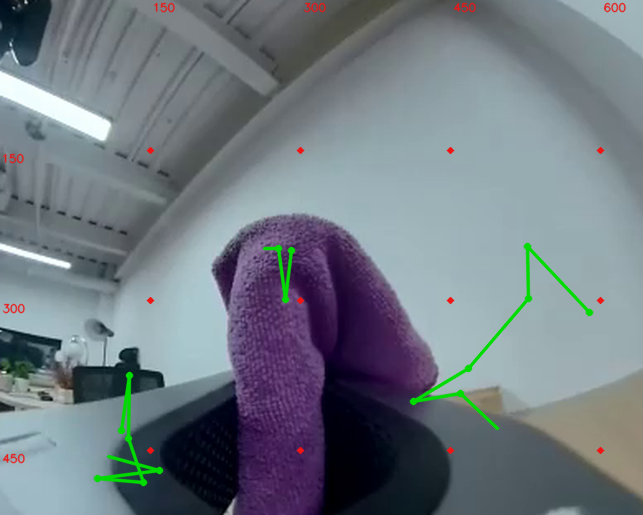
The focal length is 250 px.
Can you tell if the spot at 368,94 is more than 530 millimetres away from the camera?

yes

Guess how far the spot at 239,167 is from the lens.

1645 millimetres

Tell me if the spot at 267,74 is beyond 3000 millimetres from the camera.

no

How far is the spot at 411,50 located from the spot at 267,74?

849 millimetres

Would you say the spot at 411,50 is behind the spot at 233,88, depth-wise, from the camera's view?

no

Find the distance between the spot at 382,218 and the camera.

915 millimetres

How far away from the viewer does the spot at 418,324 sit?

758 millimetres

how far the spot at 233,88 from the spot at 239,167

636 millimetres

